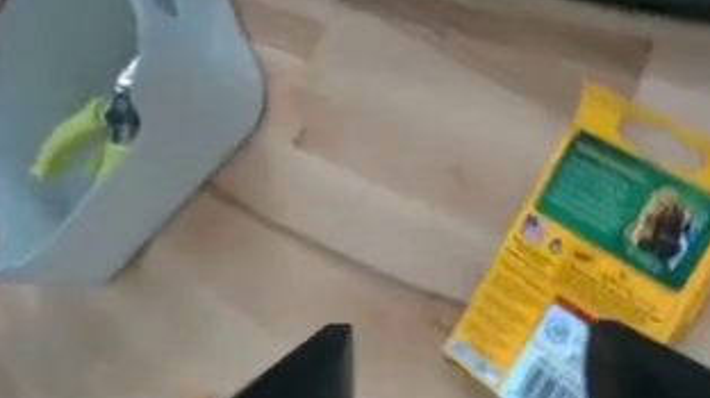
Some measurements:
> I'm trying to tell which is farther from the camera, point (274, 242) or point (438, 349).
Point (274, 242).
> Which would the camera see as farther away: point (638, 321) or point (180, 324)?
Point (180, 324).
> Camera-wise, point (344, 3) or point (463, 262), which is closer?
Point (463, 262).
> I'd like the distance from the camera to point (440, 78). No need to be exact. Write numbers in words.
Thirteen inches.
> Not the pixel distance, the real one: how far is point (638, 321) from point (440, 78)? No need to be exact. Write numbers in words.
Six inches.
